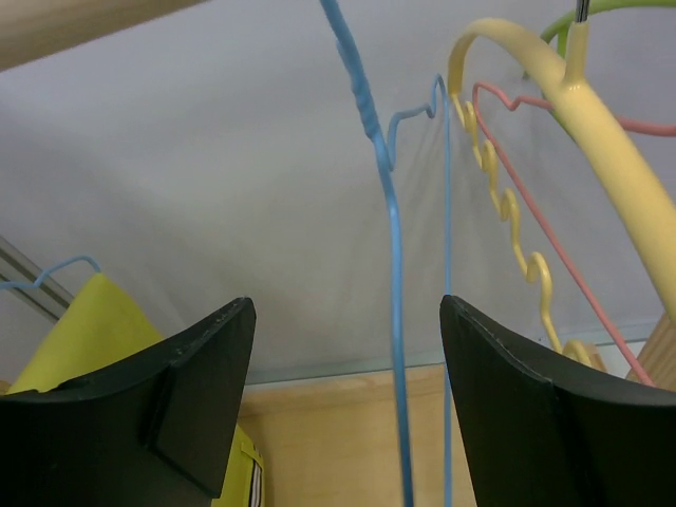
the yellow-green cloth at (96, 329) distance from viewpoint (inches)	14.2
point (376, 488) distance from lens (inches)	20.0
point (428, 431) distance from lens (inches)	21.2
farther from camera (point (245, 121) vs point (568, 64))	point (245, 121)
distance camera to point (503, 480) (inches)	3.5
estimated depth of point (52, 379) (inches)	12.1
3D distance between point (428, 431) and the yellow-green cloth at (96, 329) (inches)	16.2
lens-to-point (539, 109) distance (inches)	14.0
